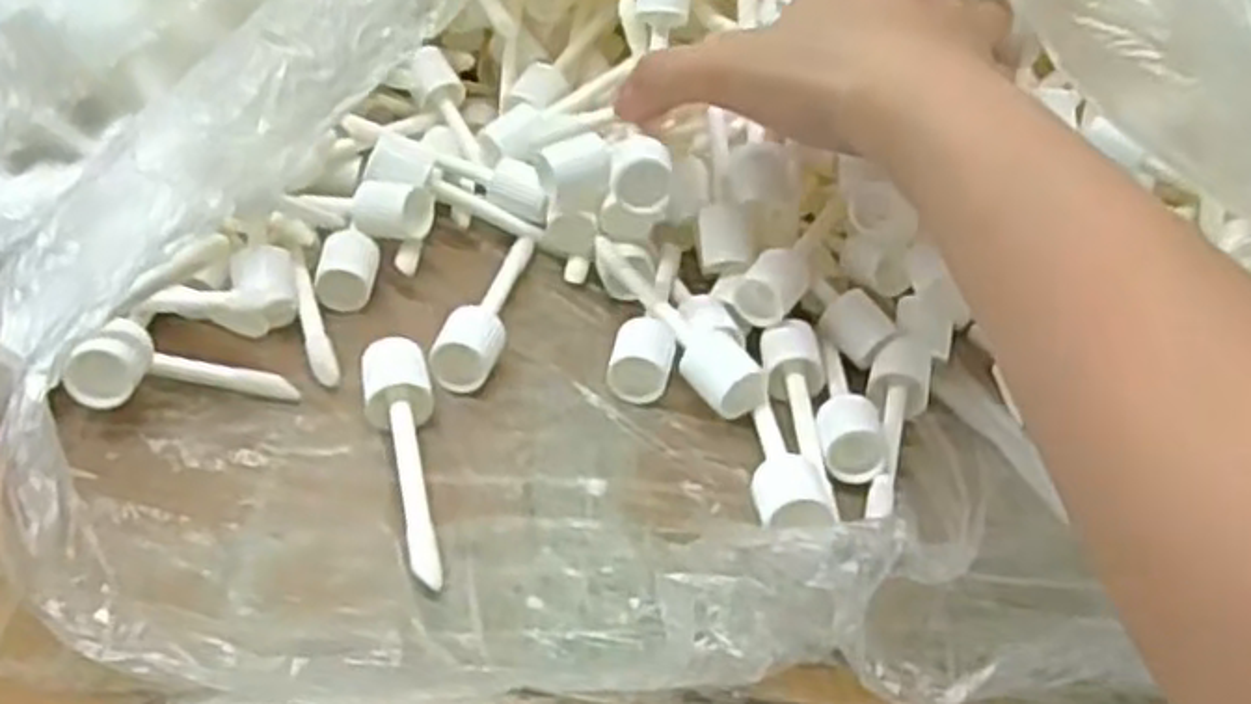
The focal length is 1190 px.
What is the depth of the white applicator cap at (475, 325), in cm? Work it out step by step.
Edges: (522, 238), (446, 390)
Physical size ≈ 5.4 cm
Apparent size = √((522 − 446)² + (390 − 238)²) = 170 px
Distance from the camera = focal length × physical size / apparent size = 1190 × 5.4 / 170 = 37.8 cm
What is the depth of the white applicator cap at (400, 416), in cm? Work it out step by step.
Edges: (400, 336), (418, 582)
Physical size ≈ 6.5 cm
Apparent size = √((418 − 400)² + (582 − 336)²) = 247 px
Distance from the camera = focal length × physical size / apparent size = 1190 × 6.5 / 247 = 31.3 cm
